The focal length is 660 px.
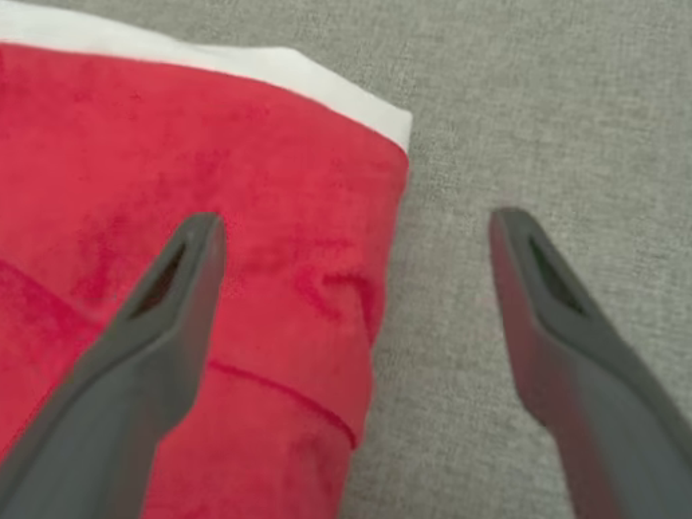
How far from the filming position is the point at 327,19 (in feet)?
0.703

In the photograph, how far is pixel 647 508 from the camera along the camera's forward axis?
6.4 cm

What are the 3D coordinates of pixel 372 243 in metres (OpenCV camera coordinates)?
(0.006, -0.004, 0.160)

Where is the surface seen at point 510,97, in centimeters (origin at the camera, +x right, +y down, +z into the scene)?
(4.9, -4.8, 19.4)

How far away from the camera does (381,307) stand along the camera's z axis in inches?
6.44

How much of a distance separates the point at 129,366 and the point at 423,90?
0.143 metres

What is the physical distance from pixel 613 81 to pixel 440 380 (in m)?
0.103

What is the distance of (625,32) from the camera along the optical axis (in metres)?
0.200

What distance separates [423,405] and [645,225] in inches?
2.94

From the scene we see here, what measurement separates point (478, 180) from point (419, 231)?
23 millimetres

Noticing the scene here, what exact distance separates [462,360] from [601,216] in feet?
0.177

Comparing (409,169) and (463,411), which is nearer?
(463,411)

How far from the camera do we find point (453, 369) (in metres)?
0.168

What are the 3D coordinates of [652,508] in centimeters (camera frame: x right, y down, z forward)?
(2.8, 2.3, 6.4)

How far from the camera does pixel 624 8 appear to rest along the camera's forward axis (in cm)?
20.4

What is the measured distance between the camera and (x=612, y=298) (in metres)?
0.169

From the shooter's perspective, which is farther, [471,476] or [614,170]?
[614,170]

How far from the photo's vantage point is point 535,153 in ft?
0.610

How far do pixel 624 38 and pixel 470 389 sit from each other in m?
0.119

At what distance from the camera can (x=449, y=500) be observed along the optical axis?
0.159 meters

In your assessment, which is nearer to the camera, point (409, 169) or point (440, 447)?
point (440, 447)
